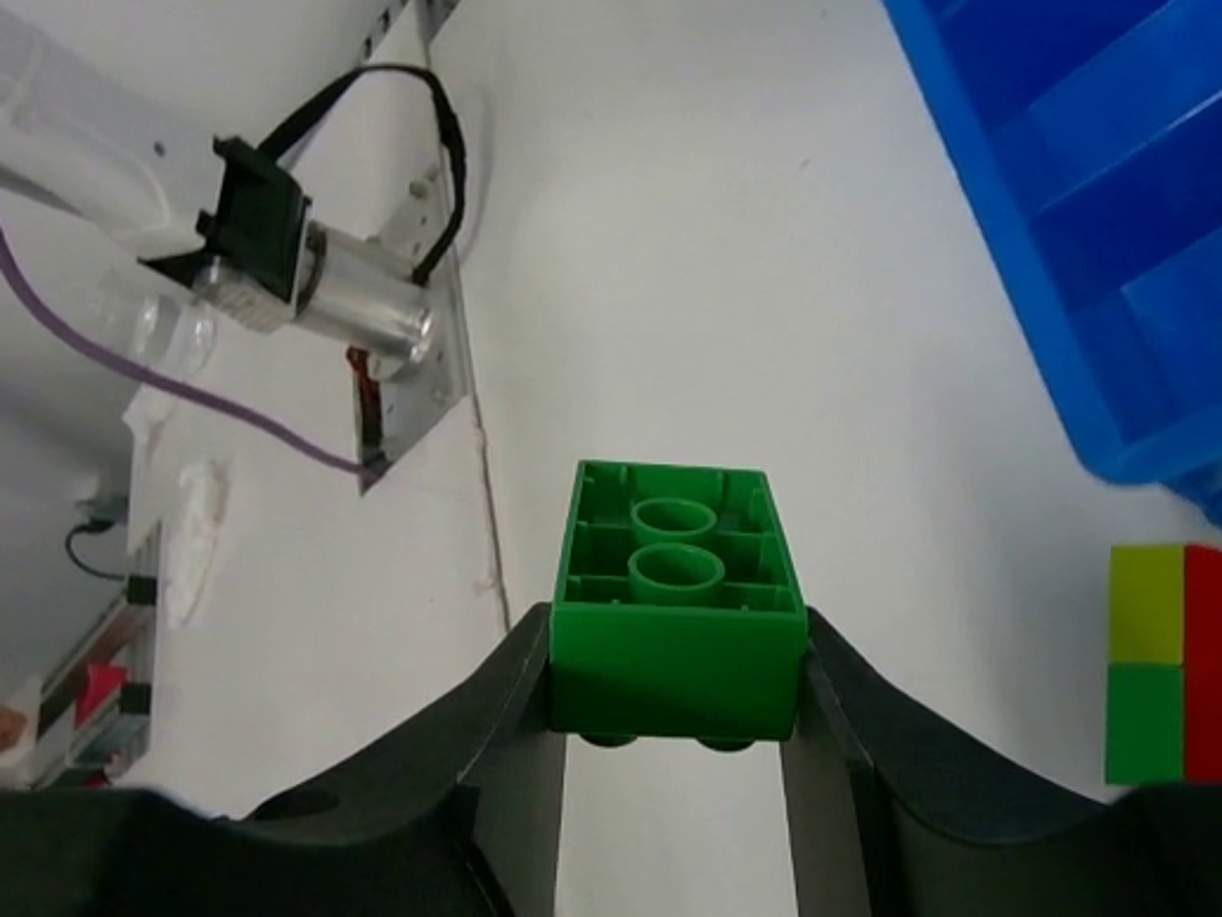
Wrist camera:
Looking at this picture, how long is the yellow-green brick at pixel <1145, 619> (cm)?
3.0cm
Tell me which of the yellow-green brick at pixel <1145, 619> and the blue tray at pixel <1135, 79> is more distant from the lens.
The blue tray
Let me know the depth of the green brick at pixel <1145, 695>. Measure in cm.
23.8cm
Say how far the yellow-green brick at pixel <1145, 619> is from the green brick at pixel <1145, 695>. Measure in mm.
19mm
